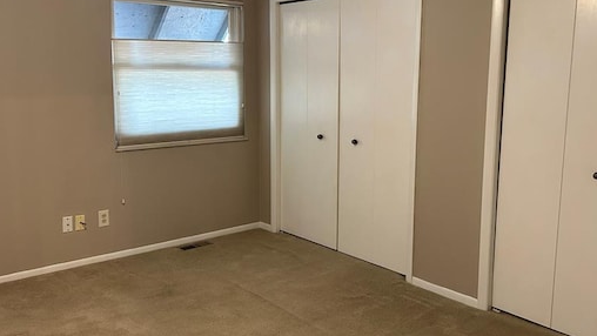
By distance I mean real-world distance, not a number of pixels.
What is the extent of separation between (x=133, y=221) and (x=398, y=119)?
2.13 m

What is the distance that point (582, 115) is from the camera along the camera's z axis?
8.92 ft

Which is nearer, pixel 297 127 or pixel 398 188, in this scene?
pixel 398 188

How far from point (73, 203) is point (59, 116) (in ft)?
2.03

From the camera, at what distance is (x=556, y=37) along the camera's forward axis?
2.77 m

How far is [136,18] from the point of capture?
13.1 ft

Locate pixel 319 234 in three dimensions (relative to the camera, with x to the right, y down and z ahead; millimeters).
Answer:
(166, 535, 4418)

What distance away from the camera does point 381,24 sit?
3.65 metres

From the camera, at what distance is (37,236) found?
3716mm

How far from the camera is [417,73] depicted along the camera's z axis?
3410 mm

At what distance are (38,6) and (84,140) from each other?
0.93 m

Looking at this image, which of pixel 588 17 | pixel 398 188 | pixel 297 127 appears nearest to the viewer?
pixel 588 17

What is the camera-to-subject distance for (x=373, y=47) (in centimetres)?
373

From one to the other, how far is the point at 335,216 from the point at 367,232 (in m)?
0.35

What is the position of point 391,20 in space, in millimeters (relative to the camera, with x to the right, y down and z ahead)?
(616, -973, 3574)

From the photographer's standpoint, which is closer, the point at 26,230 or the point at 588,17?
the point at 588,17

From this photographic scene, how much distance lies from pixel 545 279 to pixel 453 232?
59 cm

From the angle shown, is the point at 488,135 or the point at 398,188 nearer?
the point at 488,135

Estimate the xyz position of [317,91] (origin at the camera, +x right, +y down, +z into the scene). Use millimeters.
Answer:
(151, -600, 4236)

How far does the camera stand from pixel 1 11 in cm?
337

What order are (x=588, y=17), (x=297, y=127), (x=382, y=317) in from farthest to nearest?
(x=297, y=127), (x=382, y=317), (x=588, y=17)

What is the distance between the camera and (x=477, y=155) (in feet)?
10.4

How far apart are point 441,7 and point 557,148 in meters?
1.07
